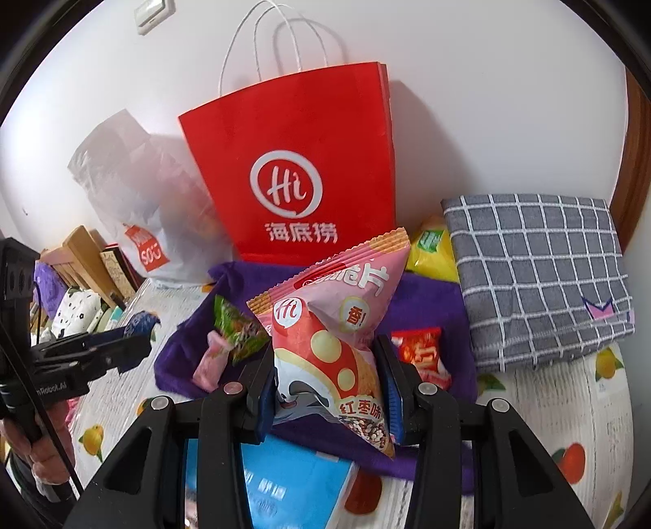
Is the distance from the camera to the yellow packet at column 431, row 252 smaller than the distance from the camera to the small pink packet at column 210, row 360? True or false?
false
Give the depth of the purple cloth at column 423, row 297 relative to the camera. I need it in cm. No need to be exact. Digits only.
28
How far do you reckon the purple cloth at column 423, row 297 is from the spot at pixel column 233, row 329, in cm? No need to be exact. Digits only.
22
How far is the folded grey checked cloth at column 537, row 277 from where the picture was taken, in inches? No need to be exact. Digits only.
9
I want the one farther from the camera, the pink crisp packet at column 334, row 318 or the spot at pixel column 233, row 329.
spot at pixel column 233, row 329
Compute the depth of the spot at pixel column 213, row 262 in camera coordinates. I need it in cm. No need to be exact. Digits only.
37
